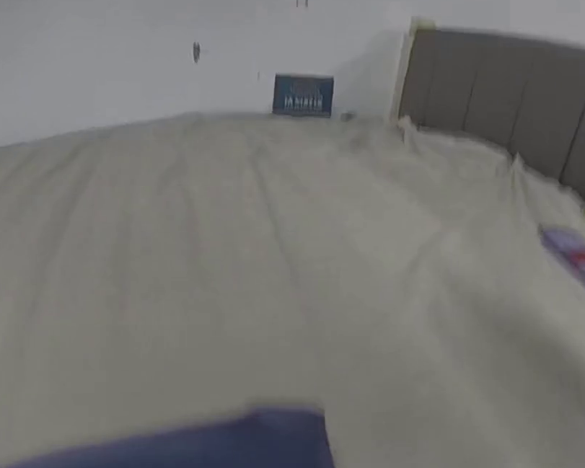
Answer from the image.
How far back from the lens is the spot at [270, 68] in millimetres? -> 1111 millimeters.
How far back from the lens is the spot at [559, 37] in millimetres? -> 1305 millimeters.
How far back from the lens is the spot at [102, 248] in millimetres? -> 381 millimeters.
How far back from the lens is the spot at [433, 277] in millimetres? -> 367 millimeters.
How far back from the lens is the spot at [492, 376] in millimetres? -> 256 millimeters.
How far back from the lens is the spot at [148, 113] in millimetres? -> 1053 millimeters.
